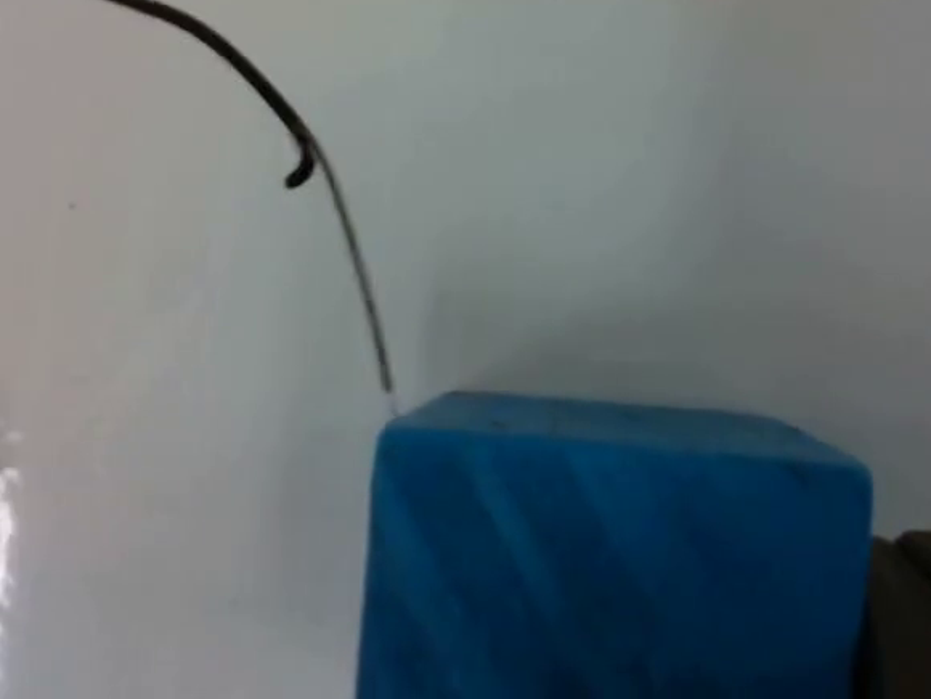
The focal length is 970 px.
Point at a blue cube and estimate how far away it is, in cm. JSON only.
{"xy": [618, 547], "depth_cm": 9.8}
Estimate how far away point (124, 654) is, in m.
0.159
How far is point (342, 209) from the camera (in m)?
0.154
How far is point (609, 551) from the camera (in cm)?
9.8
